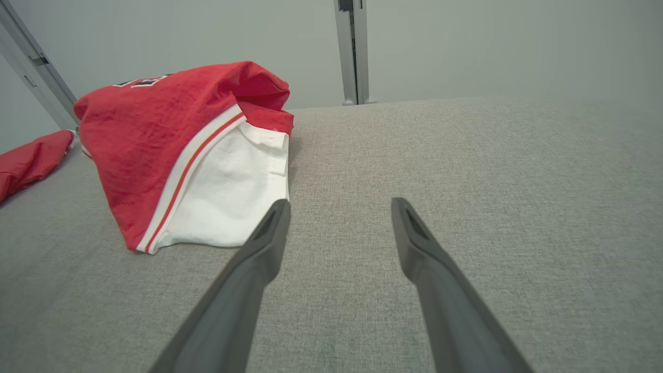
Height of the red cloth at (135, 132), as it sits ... 0.108 meters
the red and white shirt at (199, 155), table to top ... 0.107 meters
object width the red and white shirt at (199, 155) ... 0.164 meters
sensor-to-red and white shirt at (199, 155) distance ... 0.229 meters
